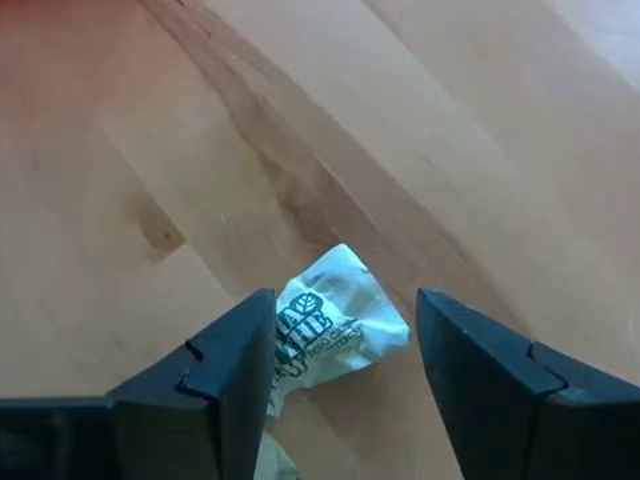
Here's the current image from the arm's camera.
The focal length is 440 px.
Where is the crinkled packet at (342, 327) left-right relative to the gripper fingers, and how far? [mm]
4 mm left.

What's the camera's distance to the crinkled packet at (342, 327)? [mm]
Approx. 108 mm.

